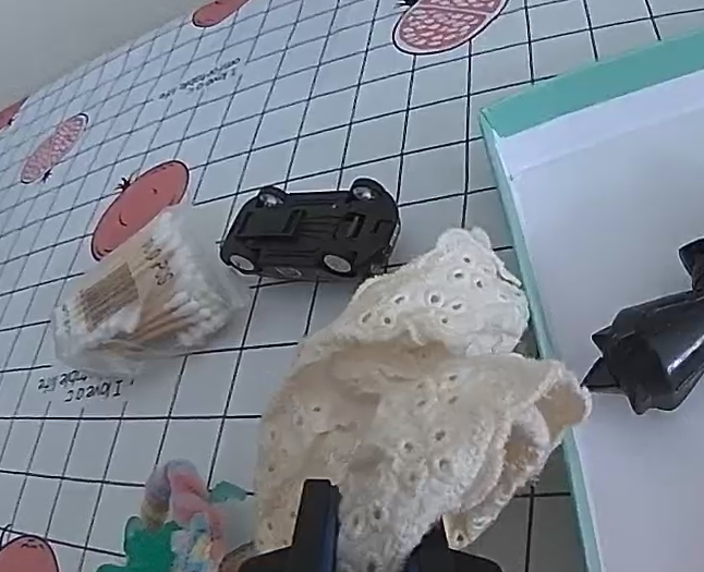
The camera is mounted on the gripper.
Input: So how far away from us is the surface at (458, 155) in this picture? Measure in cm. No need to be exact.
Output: 27 centimetres
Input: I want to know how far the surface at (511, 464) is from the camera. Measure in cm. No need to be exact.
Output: 10 centimetres
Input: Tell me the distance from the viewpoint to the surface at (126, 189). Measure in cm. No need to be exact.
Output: 38 centimetres
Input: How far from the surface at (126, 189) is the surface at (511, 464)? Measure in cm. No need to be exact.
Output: 33 centimetres
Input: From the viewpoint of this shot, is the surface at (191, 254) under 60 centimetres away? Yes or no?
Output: yes
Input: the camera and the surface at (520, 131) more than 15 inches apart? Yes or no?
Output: no
